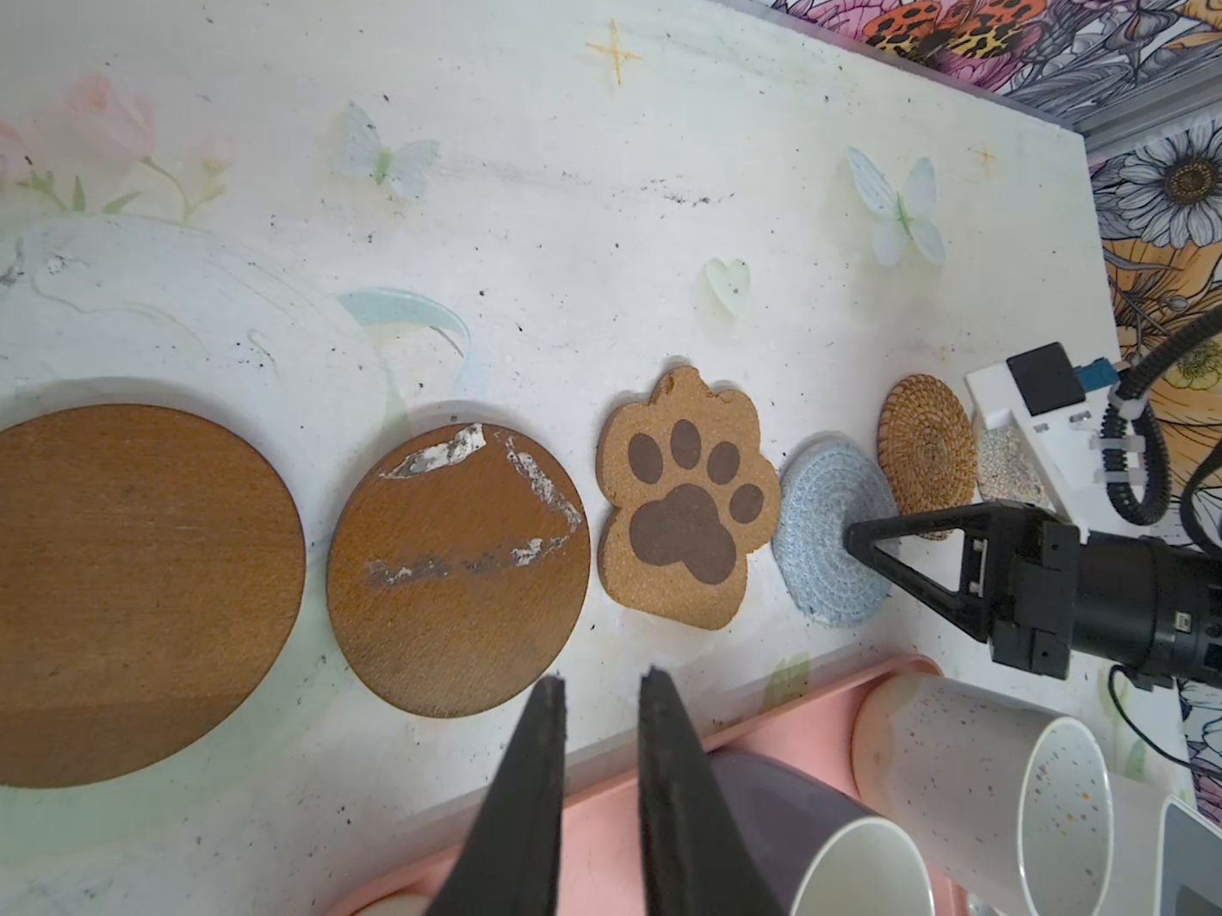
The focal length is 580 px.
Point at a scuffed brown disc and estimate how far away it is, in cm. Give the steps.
Position in the image: (458, 572)
Edge pixels: (327, 570), (589, 570)
Size in pixels = 589 - 327 = 262 px
True size ~ 10.8 cm
Depth = focal length * true size / size in pixels = 580 * 10.8 / 262 = 23.9 cm
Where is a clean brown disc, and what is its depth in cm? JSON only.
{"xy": [76, 589], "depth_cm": 18.4}
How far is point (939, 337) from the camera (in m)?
0.45
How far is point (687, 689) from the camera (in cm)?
29.6
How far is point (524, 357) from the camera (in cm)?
27.7
